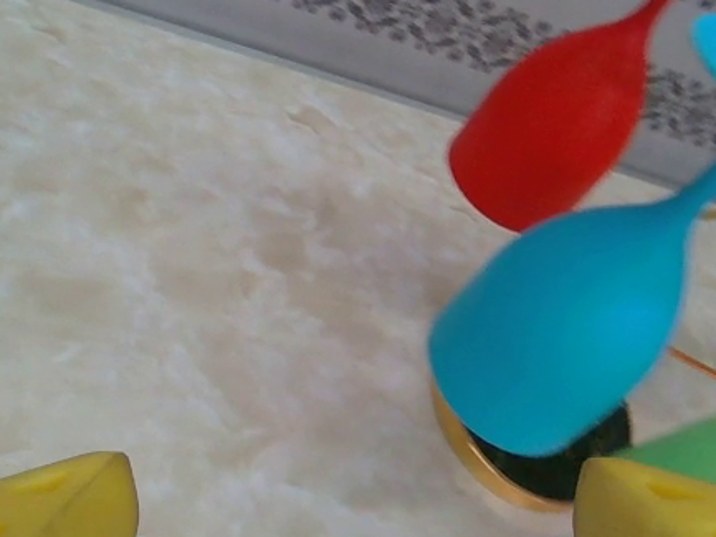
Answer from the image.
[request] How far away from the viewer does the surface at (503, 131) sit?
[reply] It's roughly 328 mm from the lens.
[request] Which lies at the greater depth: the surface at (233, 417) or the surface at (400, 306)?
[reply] That's the surface at (400, 306).
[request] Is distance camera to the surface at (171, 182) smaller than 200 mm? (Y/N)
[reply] N
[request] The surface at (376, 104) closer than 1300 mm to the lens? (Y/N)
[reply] Y
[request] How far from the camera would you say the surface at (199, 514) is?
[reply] Somewhere near 359 mm.
